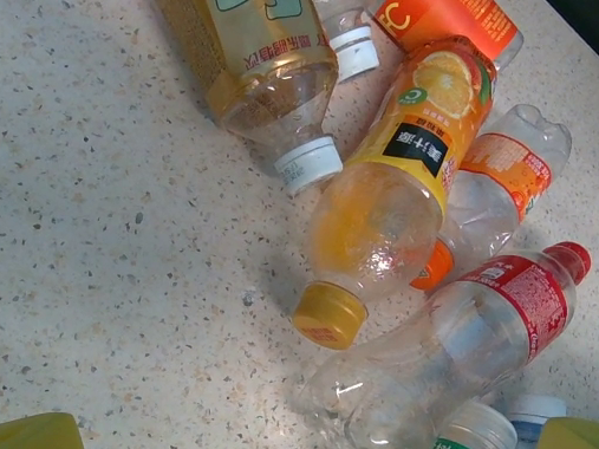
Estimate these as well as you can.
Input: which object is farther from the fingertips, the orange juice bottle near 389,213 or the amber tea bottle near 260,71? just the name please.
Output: the amber tea bottle
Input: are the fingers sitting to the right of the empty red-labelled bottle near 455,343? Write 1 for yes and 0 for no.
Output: 0
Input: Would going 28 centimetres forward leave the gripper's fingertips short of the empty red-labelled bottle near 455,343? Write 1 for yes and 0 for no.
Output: 0
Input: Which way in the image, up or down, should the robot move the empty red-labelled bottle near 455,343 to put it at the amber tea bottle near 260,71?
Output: up
